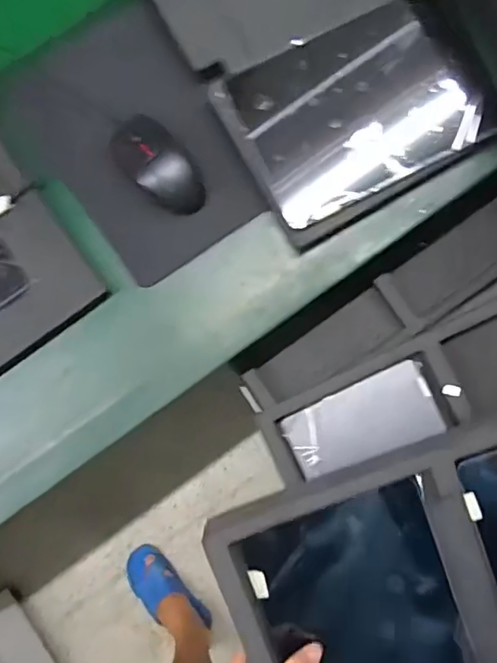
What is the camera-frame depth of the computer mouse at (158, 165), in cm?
56.0
